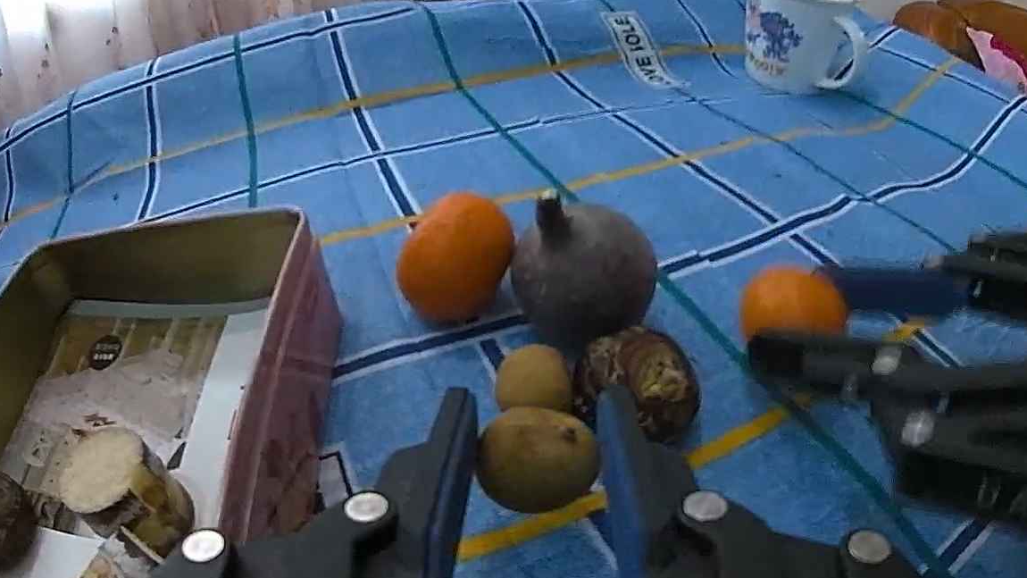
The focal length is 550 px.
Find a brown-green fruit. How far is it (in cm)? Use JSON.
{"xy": [540, 459], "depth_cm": 11.6}
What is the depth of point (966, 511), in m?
0.073
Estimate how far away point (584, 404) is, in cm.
15.3
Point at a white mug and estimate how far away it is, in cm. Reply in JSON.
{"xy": [798, 24], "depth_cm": 36.7}
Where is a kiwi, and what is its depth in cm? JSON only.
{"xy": [535, 371], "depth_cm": 15.5}
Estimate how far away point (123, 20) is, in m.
0.871
